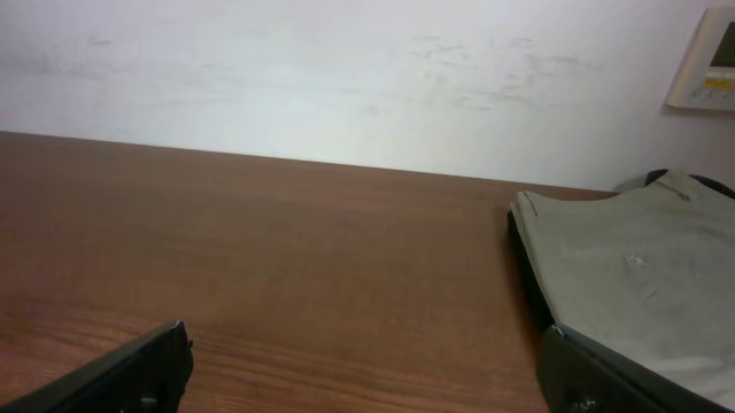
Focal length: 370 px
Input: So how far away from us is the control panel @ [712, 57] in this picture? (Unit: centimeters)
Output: It's 48.7cm away.
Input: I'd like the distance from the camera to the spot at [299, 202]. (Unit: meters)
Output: 0.508m, roughly.
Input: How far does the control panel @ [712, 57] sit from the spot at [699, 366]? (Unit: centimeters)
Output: 43.7cm or so.
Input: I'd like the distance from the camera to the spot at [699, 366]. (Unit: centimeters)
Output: 26.8cm from the camera.
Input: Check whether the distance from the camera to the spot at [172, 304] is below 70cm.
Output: Yes.
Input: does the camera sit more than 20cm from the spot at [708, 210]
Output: Yes.
